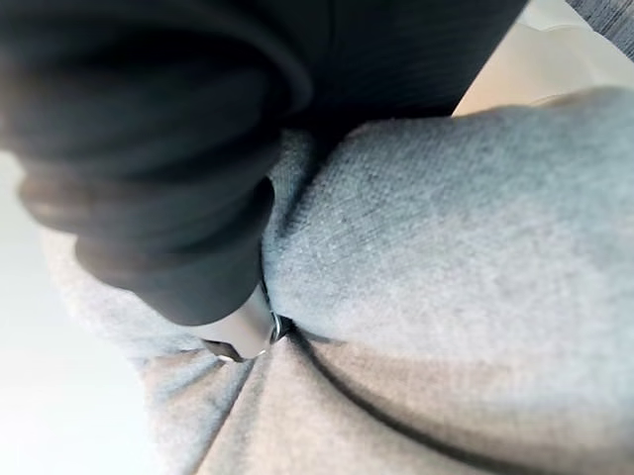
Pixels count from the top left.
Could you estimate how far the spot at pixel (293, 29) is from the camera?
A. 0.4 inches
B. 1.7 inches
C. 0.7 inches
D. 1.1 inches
B
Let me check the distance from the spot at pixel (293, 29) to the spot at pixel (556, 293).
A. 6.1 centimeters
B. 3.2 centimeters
A
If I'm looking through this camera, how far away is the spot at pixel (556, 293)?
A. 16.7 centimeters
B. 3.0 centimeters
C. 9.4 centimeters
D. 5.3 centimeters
D
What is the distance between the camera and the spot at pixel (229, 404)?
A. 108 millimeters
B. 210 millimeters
A
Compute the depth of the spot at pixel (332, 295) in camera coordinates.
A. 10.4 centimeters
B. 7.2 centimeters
B
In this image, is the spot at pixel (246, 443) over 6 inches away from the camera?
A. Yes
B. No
B
